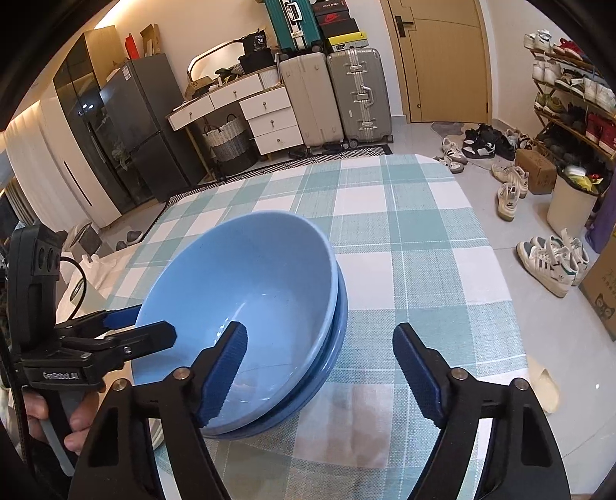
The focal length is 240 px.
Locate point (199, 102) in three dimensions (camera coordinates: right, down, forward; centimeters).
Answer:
(-99.8, -135.7, 142.4)

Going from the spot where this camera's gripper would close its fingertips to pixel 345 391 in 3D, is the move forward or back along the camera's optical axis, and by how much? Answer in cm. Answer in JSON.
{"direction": "forward", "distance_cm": 6.6}

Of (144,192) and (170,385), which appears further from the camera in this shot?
(144,192)

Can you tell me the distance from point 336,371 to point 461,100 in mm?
2755

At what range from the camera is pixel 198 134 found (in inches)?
74.21

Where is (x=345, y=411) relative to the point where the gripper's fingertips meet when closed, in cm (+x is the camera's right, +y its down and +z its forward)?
(2.3, 9.5, 5.3)

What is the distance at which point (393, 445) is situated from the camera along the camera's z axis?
0.492 ft

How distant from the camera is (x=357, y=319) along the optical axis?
0.804ft

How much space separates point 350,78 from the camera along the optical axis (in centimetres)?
130.0

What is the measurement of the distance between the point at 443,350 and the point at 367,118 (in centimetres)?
182.8

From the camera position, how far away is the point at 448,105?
1745 mm

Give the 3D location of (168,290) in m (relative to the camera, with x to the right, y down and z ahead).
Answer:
(-0.149, 0.025, 0.198)

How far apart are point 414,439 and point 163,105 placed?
2696 millimetres

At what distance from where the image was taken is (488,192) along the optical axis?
3.469ft

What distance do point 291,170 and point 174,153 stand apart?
200.3 centimetres

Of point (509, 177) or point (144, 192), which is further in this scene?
point (144, 192)

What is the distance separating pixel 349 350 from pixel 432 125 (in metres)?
2.447

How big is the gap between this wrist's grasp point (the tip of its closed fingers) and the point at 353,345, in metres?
0.110

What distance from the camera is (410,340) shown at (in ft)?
0.301

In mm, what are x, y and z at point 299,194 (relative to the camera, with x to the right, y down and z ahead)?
(-38, -138, 444)

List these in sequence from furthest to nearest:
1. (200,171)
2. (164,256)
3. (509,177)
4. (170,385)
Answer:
1. (200,171)
2. (509,177)
3. (164,256)
4. (170,385)

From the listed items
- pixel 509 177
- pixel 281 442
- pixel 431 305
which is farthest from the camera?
pixel 509 177

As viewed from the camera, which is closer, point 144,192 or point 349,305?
point 349,305

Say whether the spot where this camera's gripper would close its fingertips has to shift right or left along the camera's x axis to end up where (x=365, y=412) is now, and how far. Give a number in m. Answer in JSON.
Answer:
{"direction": "right", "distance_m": 0.040}

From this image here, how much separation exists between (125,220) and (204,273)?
333.2 centimetres

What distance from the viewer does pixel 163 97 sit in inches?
57.96

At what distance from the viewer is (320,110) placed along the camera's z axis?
1.534 m
